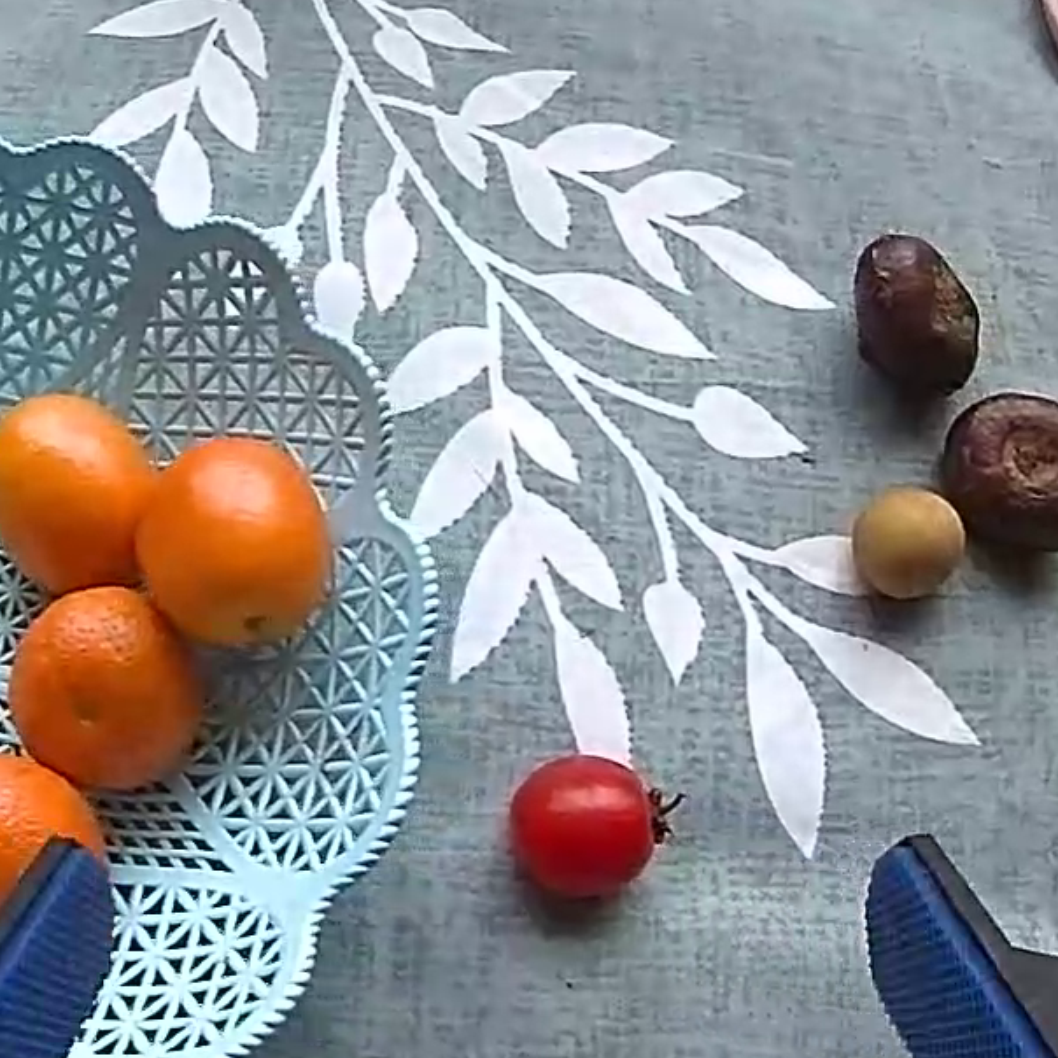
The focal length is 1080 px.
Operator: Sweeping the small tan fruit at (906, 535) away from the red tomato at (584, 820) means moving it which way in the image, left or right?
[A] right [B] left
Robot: A
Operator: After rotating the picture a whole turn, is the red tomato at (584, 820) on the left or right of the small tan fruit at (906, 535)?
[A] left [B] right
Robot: A
